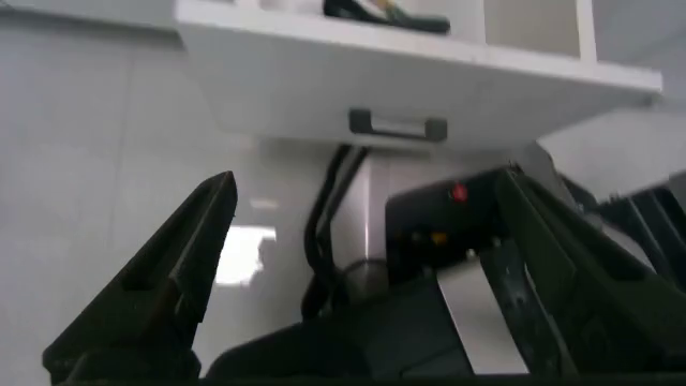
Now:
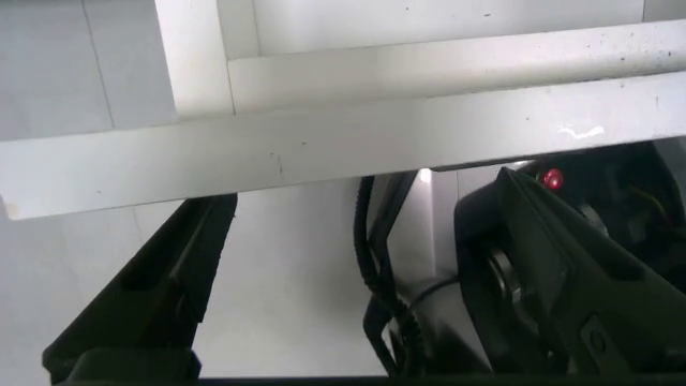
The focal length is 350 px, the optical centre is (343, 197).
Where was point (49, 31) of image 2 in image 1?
[95, 50]
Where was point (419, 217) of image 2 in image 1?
[359, 202]
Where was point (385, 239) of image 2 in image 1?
[330, 222]
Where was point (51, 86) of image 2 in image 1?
[80, 86]
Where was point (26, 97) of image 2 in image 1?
[55, 90]
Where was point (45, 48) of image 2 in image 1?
[87, 60]
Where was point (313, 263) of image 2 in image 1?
[264, 274]
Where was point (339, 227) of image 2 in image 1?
[293, 243]
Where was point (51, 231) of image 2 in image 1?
[24, 203]
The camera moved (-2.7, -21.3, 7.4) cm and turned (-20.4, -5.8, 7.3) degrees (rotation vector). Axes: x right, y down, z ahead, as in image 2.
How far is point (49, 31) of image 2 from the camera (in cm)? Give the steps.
Same point in image 1: (95, 50)
Lens distortion: small
Without the rotation = (95, 50) rotated by (20.4, 5.8, -7.3) degrees = (70, -70)
Parallax in y = -70 − 31 = -101 px
Pixels from centre = -70 − 197 = -267 px
Depth = (focal length × move down − pixels from centre × move ahead) ÷ parallax = (350 × (-21.3) − (-267) × 7.4) ÷ (-101) = (-7455 − (-1975.8)) ÷ (-101) = -5479.2 ÷ (-101) = 54.2 cm
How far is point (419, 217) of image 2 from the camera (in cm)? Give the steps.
Same point in image 1: (359, 202)
Lens distortion: small
Without the rotation = (359, 202) rotated by (20.4, 5.8, -7.3) degrees = (389, 67)
Parallax in y = 67 − 217 = -150 px
Pixels from centre = 67 − 197 = -130 px
Depth = (focal length × move down − pixels from centre × move ahead) ÷ parallax = (350 × (-21.3) − (-130) × 7.4) ÷ (-150) = (-7455 − (-962)) ÷ (-150) = -6493 ÷ (-150) = 43.3 cm
